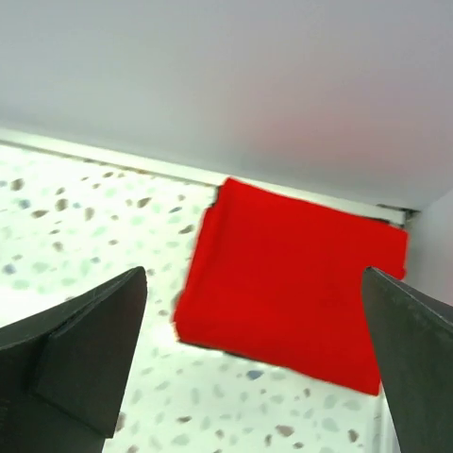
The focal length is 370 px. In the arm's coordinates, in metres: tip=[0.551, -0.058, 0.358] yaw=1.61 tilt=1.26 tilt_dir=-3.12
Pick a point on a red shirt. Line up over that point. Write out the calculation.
Red shirt: at (292, 282)
Where the gripper would land: (234, 345)
Offset right in the picture ≈ 0.070 m
Offset up in the picture ≈ 0.078 m
Picture right, in the arm's axes = (cos(yaw), sin(yaw)) = (cos(1.61), sin(1.61)) = (-0.039, 0.999)
Picture up, in the arm's axes = (-sin(yaw), cos(yaw)) = (-0.999, -0.039)
Move = offset right × picture right + offset up × picture up = 0.070 × (-0.039, 0.999) + 0.078 × (-0.999, -0.039) = (-0.081, 0.067) m
Goal = tip + move = (0.551, -0.058) + (-0.081, 0.067) = (0.470, 0.009) m
Length of the move = √((-0.081)² + 0.067²) = 0.105 m
Lined up to begin with (within 0.02 m)? 0.105 ≥ 0.02, so no
